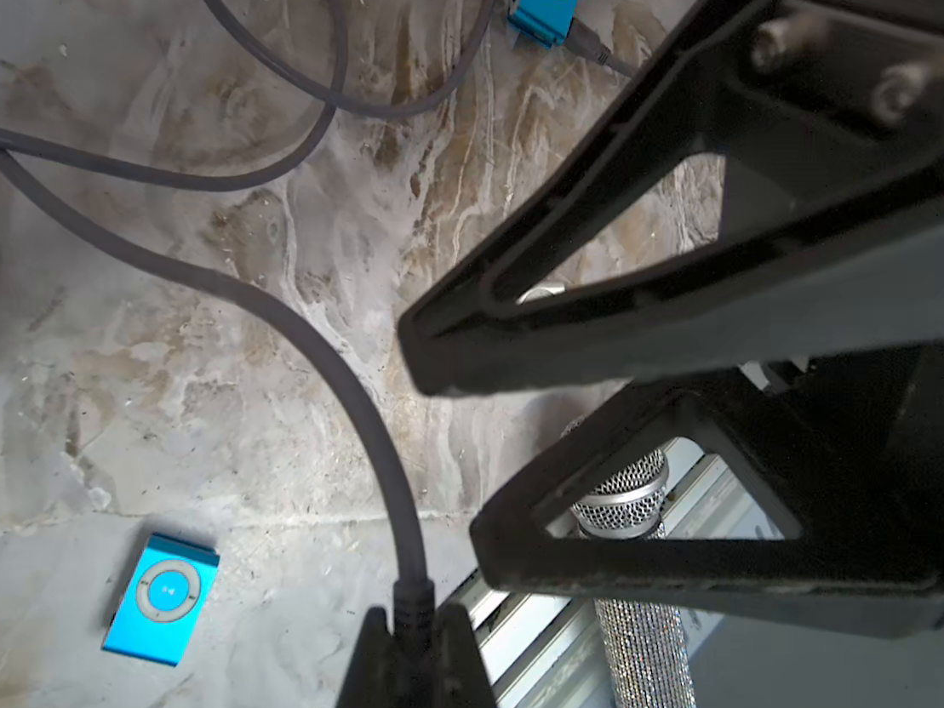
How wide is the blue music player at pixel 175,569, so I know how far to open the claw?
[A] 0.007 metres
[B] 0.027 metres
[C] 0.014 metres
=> [B]
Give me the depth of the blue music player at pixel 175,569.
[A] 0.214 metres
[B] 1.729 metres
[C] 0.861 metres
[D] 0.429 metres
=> [A]
